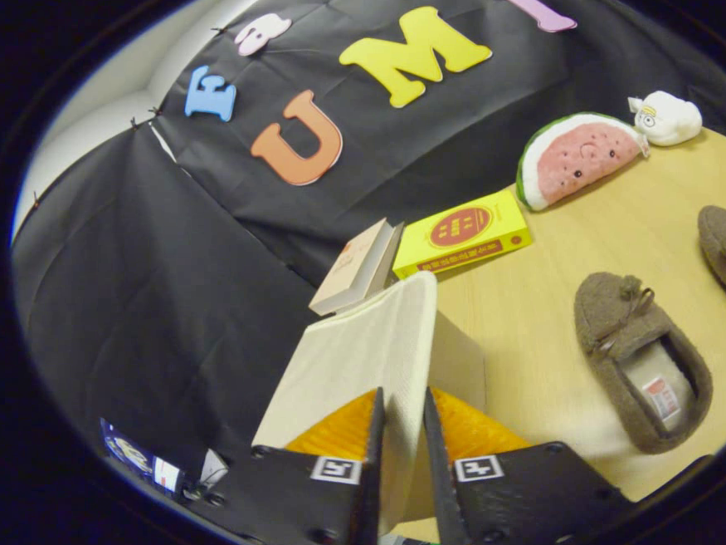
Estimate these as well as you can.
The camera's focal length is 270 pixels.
I'd like the distance from the camera to the yellow book located at (463, 233).
(A) 0.174 m
(B) 0.287 m
(C) 0.105 m
(D) 0.473 m
D
Which is the more faraway one, the tan book located at (358, 267) or the watermelon-slice plush located at (578, 159)?
(A) the watermelon-slice plush
(B) the tan book
B
At what distance from the camera does the wooden table located at (536, 323) appear?
(A) 0.274 m
(B) 0.195 m
A
